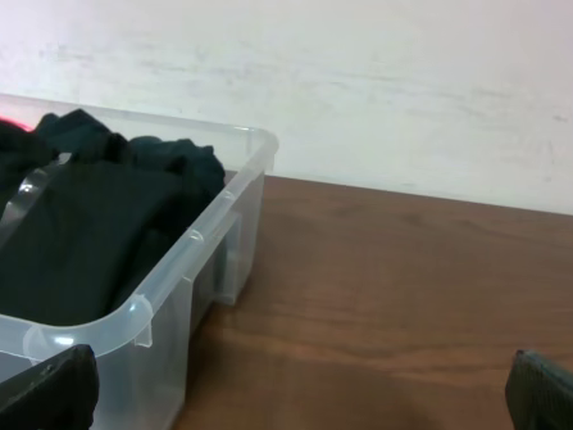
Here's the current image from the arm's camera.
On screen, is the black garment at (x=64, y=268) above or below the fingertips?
In the image, the black garment at (x=64, y=268) is above the fingertips.

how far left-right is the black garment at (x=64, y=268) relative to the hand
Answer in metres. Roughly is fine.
Roughly 0.12 metres to the left for the black garment at (x=64, y=268).

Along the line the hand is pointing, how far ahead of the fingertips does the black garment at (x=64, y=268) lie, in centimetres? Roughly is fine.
11 centimetres ahead.

